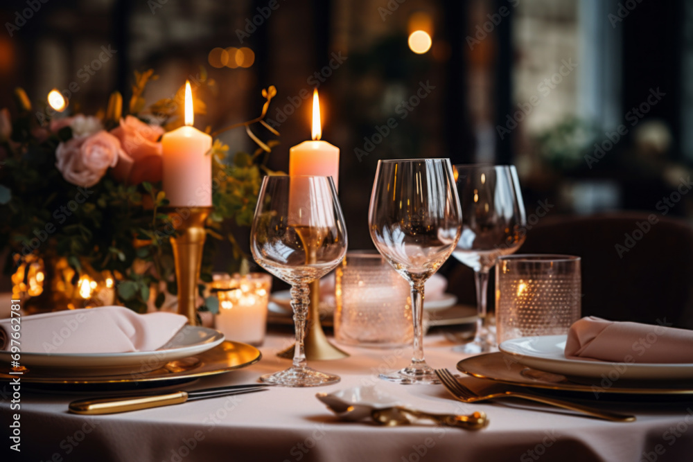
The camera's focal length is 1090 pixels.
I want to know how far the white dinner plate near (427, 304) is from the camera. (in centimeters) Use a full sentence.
From the viewpoint of this photo, the white dinner plate near (427, 304) is 137.6 cm away.
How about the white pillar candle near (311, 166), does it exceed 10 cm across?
no
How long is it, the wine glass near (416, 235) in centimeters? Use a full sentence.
The physical length of the wine glass near (416, 235) comes to roughly 21.4 cm.
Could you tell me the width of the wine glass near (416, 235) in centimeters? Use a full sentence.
The wine glass near (416, 235) is roughly 8.3 cm across.
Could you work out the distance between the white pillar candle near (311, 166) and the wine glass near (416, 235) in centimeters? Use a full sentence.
The wine glass near (416, 235) lies at a distance from the white pillar candle near (311, 166) of about 20.5 cm.
